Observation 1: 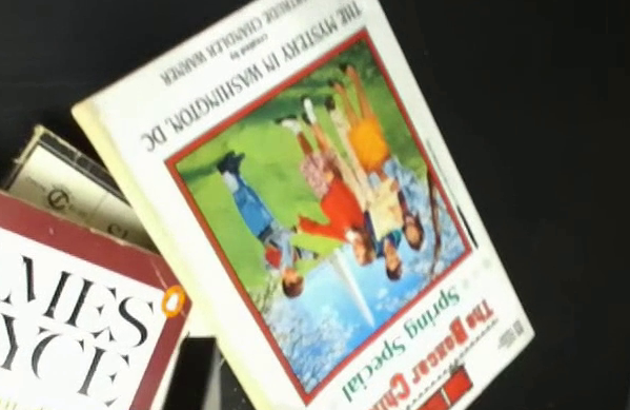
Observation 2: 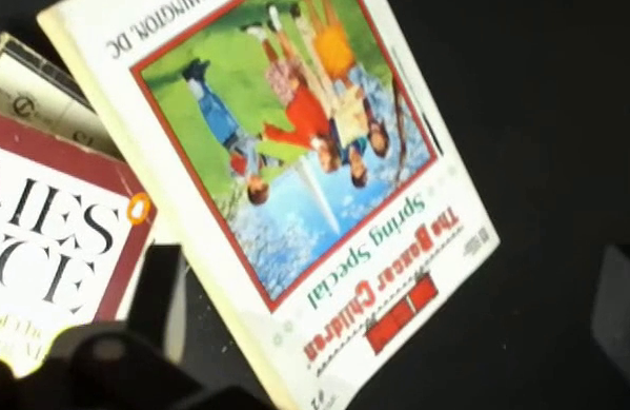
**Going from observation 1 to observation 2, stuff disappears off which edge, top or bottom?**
Top.

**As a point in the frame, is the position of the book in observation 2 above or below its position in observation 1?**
Above.

